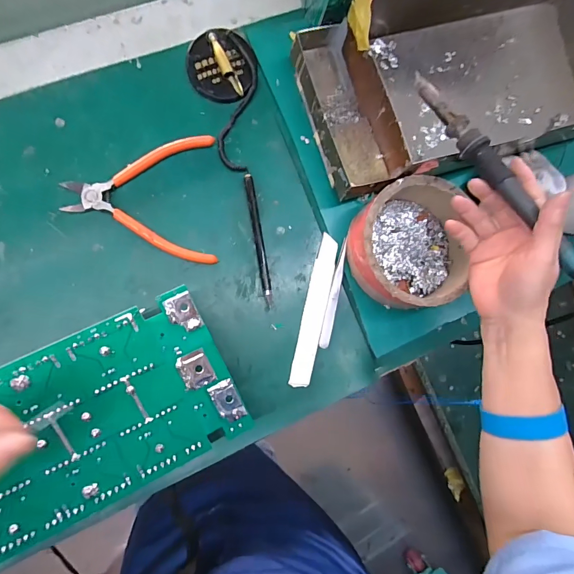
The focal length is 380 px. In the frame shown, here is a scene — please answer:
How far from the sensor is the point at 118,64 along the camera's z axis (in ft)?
1.245

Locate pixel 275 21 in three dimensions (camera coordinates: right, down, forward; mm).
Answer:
(-12, -278, 409)

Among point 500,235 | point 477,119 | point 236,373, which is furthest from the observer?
point 477,119

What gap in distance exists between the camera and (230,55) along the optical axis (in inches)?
15.26

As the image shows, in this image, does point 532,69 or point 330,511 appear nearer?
point 532,69

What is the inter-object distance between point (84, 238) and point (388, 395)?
3.260ft

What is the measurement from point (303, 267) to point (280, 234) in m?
0.041

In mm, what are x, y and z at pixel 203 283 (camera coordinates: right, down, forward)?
(-84, -2, 376)

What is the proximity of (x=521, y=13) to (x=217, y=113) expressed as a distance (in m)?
0.357

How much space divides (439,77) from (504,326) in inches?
11.29

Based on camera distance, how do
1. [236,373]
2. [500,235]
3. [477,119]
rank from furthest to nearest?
[477,119] → [236,373] → [500,235]

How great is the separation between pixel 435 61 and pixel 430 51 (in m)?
0.013

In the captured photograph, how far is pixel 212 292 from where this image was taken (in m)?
0.378

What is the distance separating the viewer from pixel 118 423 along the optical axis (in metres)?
0.302

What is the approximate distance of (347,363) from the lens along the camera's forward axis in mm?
388

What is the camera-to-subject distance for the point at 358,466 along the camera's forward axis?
3.763 ft

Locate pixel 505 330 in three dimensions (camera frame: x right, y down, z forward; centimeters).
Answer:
(17.5, 3.5, 29.9)

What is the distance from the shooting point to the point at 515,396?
0.302m

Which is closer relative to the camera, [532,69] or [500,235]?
[500,235]

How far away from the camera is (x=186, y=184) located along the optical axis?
0.381 meters

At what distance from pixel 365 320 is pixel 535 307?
0.499 feet

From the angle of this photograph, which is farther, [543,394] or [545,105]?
[545,105]

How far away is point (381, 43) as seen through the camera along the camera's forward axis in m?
0.412
